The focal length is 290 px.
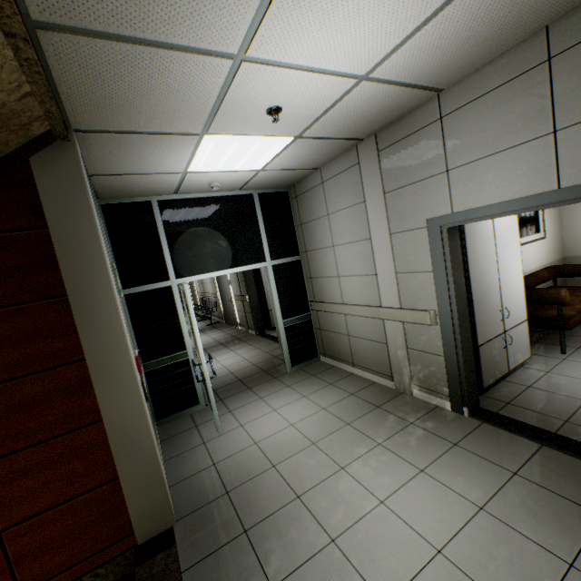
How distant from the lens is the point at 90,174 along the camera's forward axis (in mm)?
3018

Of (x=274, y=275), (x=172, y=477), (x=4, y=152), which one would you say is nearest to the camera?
(x=4, y=152)

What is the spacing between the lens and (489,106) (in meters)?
2.40

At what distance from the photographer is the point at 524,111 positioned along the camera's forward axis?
221 centimetres

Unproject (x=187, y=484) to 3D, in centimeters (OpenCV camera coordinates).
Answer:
(-105, 198, 297)

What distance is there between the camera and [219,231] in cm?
468

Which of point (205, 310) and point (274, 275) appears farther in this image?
point (205, 310)

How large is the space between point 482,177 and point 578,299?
374 cm

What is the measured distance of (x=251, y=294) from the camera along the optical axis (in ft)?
27.1

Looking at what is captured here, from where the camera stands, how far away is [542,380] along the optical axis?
358cm

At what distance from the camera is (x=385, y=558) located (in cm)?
193

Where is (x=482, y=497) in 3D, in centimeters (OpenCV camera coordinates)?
(147, 158, 223)

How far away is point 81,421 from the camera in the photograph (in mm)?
2209

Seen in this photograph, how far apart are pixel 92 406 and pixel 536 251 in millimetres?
7129

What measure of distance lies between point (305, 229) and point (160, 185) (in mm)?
2393

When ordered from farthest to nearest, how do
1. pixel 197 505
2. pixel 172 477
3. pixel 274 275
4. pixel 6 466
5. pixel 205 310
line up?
pixel 205 310, pixel 274 275, pixel 172 477, pixel 197 505, pixel 6 466

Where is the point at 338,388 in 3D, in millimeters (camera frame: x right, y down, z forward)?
(715, 1477, 4355)

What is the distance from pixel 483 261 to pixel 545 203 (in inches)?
51.3

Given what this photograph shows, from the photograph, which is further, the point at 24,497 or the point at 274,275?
the point at 274,275

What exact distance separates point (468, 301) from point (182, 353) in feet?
13.0

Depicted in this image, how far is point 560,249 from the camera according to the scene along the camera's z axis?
5.97 meters

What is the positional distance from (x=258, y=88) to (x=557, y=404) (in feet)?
13.8
